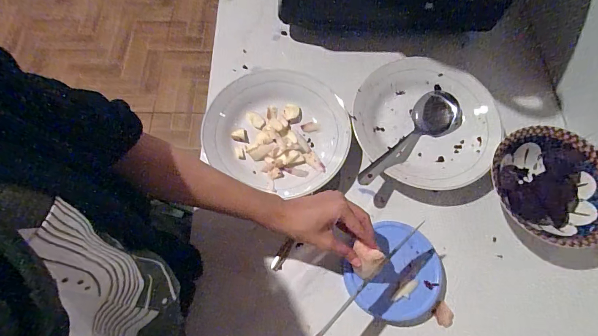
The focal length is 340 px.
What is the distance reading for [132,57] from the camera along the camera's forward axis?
1450 mm

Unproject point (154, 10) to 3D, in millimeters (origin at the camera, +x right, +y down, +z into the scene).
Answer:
(-616, -672, 1440)

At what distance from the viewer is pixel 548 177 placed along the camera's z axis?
0.49m

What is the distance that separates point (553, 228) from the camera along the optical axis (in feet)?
1.51

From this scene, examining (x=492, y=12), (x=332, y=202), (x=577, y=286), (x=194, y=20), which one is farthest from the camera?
(x=194, y=20)

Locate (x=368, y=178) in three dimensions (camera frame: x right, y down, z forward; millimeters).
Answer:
(94, 14, 461)

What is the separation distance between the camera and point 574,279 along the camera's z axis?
0.46m

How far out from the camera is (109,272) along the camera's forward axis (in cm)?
22.2

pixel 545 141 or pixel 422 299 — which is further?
pixel 545 141

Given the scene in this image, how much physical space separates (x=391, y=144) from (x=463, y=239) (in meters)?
0.17

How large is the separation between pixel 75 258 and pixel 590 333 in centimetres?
58.5

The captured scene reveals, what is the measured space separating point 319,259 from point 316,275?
21 mm

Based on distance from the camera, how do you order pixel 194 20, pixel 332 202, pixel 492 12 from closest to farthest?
1. pixel 332 202
2. pixel 492 12
3. pixel 194 20

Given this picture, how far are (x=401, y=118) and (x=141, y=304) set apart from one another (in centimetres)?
43.6

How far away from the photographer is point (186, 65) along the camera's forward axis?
140.4 cm

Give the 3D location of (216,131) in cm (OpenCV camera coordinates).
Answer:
(-12.4, -5.5, 50.3)

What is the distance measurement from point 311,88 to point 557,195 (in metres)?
0.39

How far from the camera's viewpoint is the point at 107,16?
148.4cm

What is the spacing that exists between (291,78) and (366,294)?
33.4 cm

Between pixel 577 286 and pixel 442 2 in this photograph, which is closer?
pixel 577 286

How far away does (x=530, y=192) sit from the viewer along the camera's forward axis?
0.50 meters

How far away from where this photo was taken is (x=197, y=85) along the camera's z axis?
54.78 inches

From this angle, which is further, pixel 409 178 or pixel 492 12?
pixel 492 12
